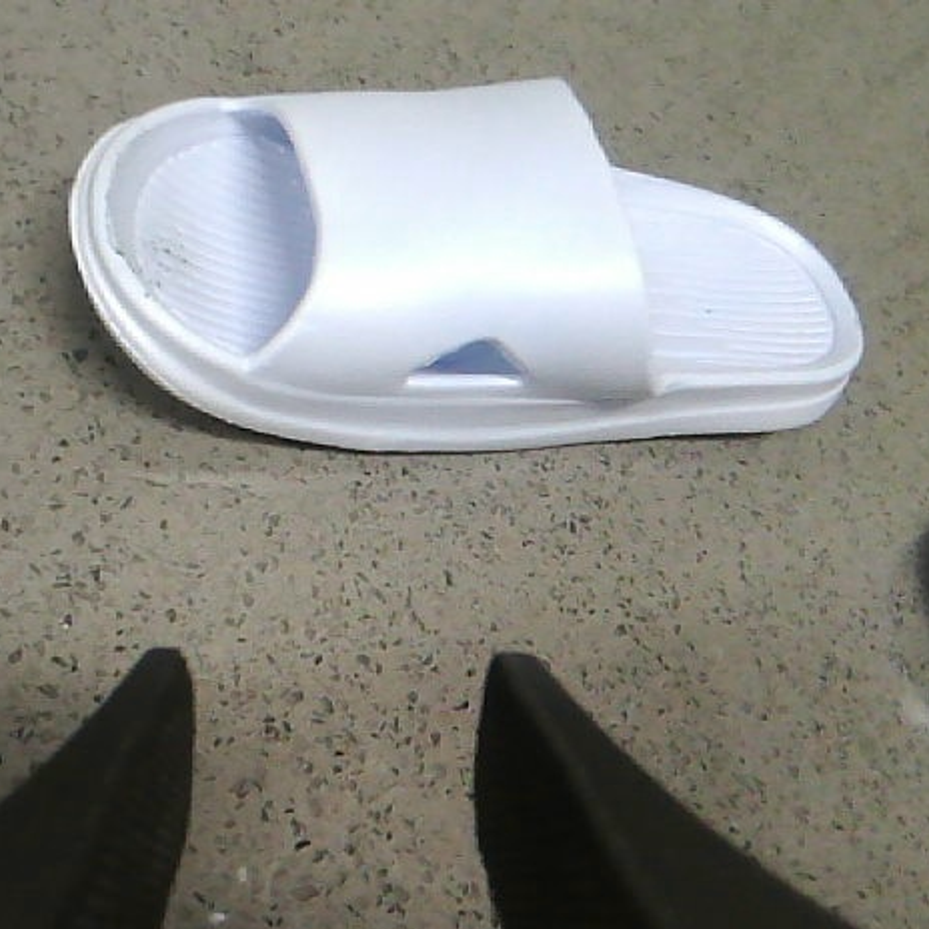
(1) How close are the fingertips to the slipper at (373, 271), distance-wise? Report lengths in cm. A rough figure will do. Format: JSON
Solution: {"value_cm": 12}
